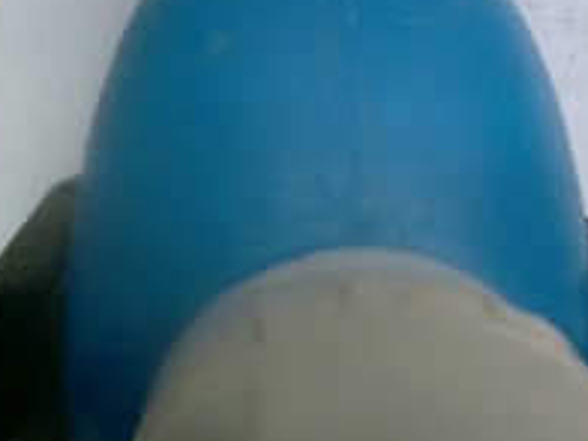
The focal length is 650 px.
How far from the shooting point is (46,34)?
36.7 centimetres

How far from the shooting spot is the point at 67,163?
15.32 inches

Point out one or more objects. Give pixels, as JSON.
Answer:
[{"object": "blue plastic bottle", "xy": [331, 115]}]

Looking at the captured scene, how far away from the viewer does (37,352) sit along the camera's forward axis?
8.5 centimetres

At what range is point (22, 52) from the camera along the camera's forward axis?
1.210ft

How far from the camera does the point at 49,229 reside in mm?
98

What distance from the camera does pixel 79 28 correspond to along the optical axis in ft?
1.204

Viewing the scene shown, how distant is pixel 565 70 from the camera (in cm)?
39.7
